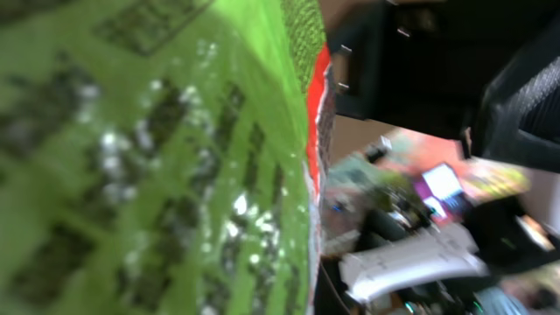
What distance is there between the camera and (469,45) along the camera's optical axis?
0.126 meters

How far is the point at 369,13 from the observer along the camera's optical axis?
14.3cm

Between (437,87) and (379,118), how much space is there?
0.035 m

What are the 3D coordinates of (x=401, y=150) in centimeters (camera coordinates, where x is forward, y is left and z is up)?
(243.6, -104.0, 6.2)

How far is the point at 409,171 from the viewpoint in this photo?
2.436 meters

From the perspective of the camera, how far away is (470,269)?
14.57 inches

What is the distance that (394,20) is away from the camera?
5.86 inches

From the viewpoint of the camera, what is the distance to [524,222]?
352mm

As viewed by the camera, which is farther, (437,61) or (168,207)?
(437,61)

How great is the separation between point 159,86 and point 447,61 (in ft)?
0.446

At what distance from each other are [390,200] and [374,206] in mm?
157

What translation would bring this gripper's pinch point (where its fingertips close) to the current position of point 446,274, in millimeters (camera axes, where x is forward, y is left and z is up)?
(292, -230, -126)

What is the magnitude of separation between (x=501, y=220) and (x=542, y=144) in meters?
0.350

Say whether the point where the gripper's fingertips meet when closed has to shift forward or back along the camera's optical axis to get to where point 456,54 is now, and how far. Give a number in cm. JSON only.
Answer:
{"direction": "forward", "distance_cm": 3.6}

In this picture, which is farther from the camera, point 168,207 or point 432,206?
point 432,206

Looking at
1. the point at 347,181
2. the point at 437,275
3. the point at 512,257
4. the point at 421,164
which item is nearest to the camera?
the point at 512,257

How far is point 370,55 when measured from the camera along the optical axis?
15.4 centimetres

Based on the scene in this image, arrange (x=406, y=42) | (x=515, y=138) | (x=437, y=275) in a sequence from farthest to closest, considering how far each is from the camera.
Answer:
(x=437, y=275) → (x=406, y=42) → (x=515, y=138)

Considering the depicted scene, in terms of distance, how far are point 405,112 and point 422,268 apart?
0.333 meters

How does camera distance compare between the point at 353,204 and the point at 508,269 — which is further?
the point at 353,204

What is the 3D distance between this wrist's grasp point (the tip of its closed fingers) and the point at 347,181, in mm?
2616

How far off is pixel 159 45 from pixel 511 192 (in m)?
0.477

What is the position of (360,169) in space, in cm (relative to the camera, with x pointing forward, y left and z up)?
(260.6, -73.2, -10.2)

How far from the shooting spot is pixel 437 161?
7.691 ft

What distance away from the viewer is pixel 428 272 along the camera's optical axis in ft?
1.302

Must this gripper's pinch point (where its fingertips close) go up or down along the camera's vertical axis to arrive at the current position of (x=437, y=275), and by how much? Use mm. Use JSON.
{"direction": "down", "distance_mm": 130}

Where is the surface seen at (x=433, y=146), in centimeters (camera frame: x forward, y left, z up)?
(234.5, -127.3, 9.6)
